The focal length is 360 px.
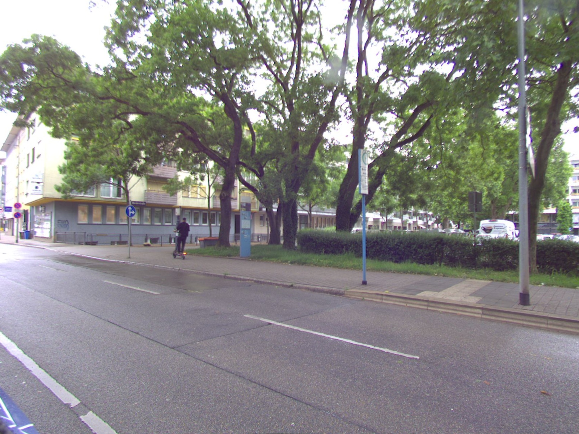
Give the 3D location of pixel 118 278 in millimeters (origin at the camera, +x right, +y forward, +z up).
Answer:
(-5217, 10956, -1830)

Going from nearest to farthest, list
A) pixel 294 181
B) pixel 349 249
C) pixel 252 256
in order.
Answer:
1. pixel 349 249
2. pixel 252 256
3. pixel 294 181

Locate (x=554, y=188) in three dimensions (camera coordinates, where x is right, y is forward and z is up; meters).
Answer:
(35.86, 49.52, 3.80)

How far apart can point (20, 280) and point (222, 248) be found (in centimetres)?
983

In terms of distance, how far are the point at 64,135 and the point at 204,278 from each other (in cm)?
1433

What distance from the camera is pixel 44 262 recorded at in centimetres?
1624

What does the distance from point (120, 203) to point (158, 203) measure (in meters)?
3.88

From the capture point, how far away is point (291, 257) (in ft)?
51.2

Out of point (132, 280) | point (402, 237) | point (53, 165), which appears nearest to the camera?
point (132, 280)

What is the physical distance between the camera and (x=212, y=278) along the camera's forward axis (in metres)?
11.7

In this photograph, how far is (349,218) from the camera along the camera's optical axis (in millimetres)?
21861

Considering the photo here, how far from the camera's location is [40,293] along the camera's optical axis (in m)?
7.83

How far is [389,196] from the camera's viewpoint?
22.5 metres

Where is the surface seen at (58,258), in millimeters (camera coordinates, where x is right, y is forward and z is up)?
(-11968, 18457, -2070)

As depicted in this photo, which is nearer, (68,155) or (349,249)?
(349,249)

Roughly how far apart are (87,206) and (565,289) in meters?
36.1

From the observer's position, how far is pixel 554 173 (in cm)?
4731

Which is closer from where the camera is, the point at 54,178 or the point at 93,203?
the point at 54,178

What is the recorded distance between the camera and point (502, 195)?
51940 millimetres

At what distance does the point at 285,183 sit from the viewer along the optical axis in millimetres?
18661

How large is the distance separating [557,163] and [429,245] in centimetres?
4576

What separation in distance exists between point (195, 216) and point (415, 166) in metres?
34.4

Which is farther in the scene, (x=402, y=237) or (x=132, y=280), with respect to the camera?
(x=402, y=237)
